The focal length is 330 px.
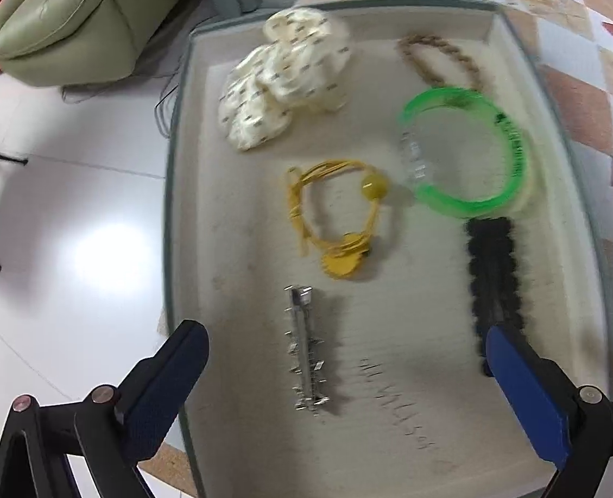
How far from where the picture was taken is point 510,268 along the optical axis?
14.9 centimetres

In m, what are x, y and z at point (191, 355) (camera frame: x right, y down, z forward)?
(-0.037, 0.034, 0.098)

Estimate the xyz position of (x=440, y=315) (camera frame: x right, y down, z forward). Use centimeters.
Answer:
(6.5, 3.4, 15.5)

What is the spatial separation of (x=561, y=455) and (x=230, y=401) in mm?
153

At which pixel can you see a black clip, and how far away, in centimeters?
(493,285), 14.8 centimeters

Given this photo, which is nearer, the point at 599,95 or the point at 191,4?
the point at 599,95

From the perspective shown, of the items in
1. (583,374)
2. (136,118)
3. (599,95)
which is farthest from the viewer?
(136,118)

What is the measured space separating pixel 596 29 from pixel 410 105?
0.25 m

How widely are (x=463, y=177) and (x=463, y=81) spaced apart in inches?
2.77

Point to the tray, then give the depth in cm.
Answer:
[175, 203], 16.0 cm

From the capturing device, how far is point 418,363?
15.2cm

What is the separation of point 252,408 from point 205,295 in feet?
0.21

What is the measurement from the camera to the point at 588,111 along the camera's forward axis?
0.538 ft

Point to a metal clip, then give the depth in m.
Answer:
(305, 350), 0.159 m

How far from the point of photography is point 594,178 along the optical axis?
157 mm

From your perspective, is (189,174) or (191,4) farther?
(191,4)

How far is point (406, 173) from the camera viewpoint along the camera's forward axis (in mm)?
171

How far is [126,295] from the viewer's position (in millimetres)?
823

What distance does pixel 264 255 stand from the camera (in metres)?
0.17

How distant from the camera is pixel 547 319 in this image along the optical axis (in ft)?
0.48
